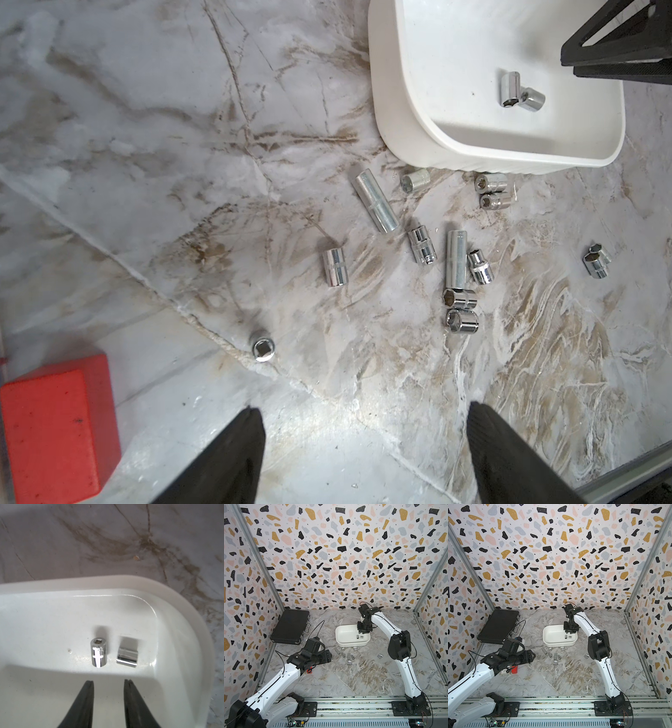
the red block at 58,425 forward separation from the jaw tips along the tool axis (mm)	23
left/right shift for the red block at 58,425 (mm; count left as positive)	+141
